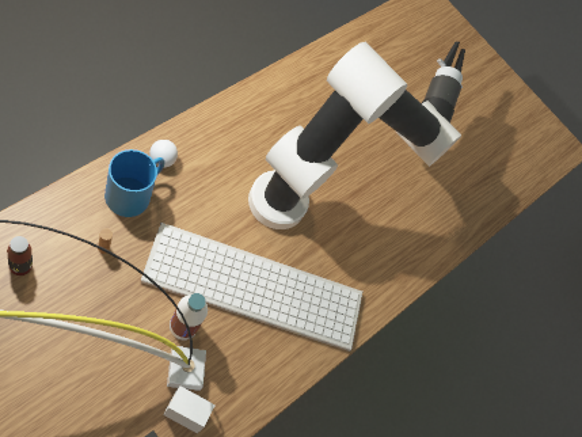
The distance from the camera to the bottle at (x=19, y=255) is 1.3m.
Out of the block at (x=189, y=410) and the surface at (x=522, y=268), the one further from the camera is the surface at (x=522, y=268).
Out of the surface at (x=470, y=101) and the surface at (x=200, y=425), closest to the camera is the surface at (x=200, y=425).
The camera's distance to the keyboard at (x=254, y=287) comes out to 1.5m.
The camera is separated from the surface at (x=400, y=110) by 1.4m.
